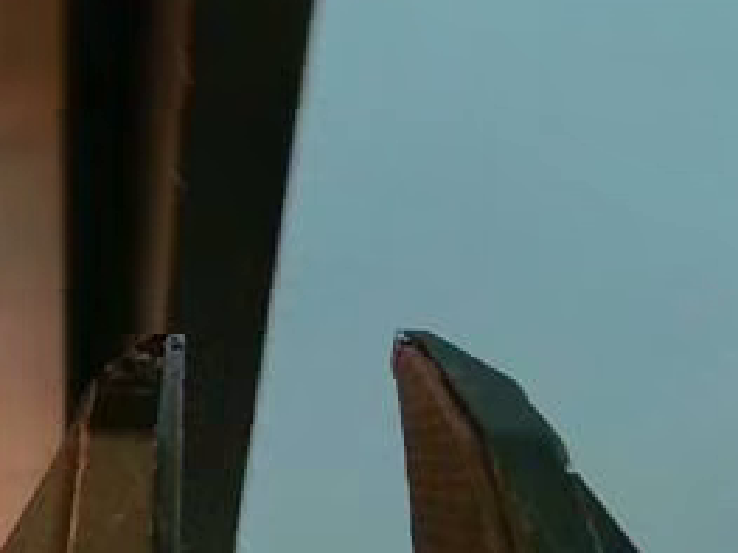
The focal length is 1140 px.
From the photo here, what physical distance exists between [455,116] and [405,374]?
5.65 inches

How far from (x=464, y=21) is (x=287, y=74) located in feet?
0.122

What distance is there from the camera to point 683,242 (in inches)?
12.36

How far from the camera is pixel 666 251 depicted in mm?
313

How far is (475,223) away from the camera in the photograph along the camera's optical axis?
27.0 centimetres

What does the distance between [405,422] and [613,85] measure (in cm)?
16.8

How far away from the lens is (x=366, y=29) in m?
0.215

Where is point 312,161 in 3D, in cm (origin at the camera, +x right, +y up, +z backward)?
(-1.2, 2.3, -23.2)

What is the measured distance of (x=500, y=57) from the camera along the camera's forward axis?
237 millimetres

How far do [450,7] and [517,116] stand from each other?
38mm

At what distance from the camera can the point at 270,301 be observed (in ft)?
0.835

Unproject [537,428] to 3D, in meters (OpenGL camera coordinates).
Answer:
(0.012, -0.011, -0.091)

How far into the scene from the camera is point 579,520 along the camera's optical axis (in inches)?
3.24

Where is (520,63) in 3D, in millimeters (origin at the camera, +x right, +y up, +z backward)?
(30, 44, -241)

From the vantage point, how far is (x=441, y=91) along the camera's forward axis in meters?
0.236

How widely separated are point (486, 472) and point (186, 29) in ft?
0.434

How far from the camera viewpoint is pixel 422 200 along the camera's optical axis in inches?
10.11

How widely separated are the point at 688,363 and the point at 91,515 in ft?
0.995
